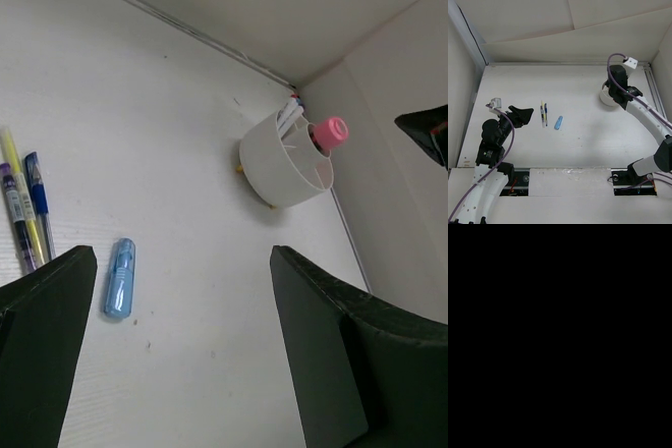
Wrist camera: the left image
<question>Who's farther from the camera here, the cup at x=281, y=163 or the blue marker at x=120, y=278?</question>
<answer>The cup is the farther one.</answer>
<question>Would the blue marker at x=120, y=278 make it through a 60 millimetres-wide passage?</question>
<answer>Yes</answer>
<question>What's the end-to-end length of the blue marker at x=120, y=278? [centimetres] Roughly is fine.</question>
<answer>close to 9 centimetres</answer>
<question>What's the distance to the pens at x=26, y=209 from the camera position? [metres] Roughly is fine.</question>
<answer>Around 0.36 metres.</answer>
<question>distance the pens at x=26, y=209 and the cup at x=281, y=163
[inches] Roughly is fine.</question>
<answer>I get 14 inches.</answer>
